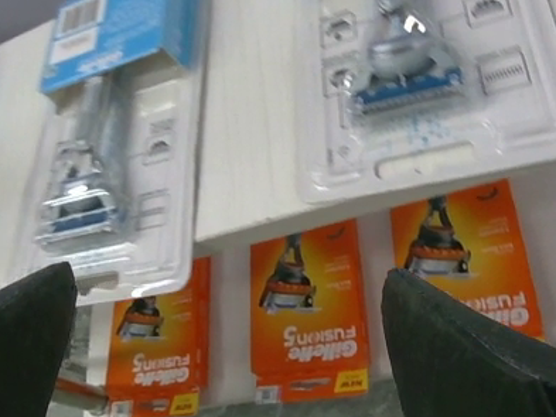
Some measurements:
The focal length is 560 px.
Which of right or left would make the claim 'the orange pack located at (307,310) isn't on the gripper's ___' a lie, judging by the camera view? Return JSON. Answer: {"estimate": "right"}
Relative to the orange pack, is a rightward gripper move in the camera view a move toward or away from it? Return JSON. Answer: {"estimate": "toward"}
